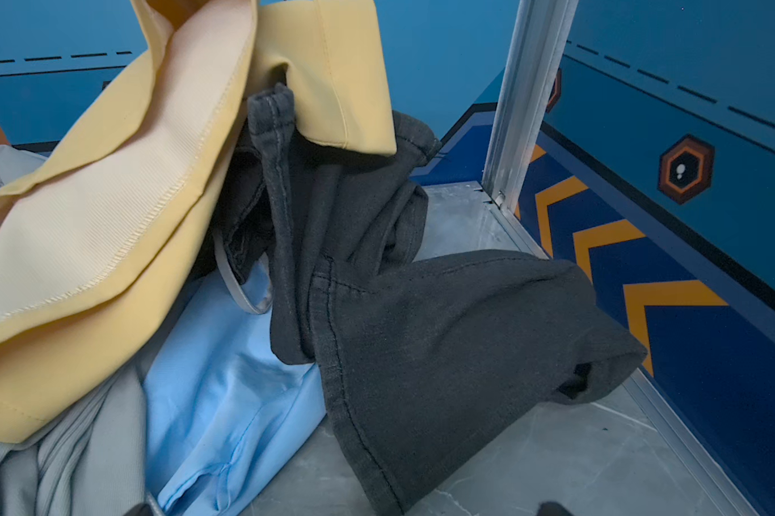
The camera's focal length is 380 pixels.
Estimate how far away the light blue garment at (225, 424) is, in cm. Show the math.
Actual span ≈ 10.2 cm
Edges: (154, 360), (277, 470)
Span in pixels = √((277 - 154)² + (470 - 360)²) = 165 px
Depth = focal length × actual span / span in pixels = 380 × 10.2 / 165 = 23.5 cm
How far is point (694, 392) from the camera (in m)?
0.30
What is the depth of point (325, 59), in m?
0.23
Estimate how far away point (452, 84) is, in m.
0.46
